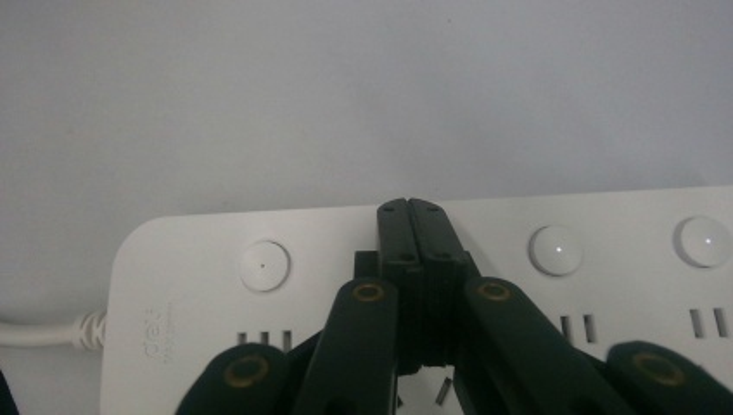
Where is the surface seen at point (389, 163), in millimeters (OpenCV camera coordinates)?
(9, -17, 147)

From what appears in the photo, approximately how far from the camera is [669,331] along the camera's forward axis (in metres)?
0.103

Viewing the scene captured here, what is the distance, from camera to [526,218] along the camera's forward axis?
0.363ft

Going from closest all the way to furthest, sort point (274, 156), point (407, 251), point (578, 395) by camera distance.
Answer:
point (578, 395) < point (407, 251) < point (274, 156)

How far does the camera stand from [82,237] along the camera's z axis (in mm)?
143

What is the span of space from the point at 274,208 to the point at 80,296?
0.256 ft

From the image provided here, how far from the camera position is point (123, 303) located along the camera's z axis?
10.8cm

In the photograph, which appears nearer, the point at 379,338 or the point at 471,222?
the point at 379,338

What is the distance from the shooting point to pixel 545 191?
14.4cm

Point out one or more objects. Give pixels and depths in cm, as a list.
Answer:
- strip (173, 293): 10.9 cm

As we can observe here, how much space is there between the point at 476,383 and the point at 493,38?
0.466 ft

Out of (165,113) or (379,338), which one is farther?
(165,113)

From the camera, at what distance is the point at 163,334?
0.106m

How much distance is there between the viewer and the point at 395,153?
0.148 m

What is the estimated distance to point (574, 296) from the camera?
0.105 m

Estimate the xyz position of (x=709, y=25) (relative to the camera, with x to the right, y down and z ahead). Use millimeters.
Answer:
(144, -76, 157)

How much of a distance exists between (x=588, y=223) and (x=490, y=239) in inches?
1.16

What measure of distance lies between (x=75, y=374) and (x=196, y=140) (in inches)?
3.73
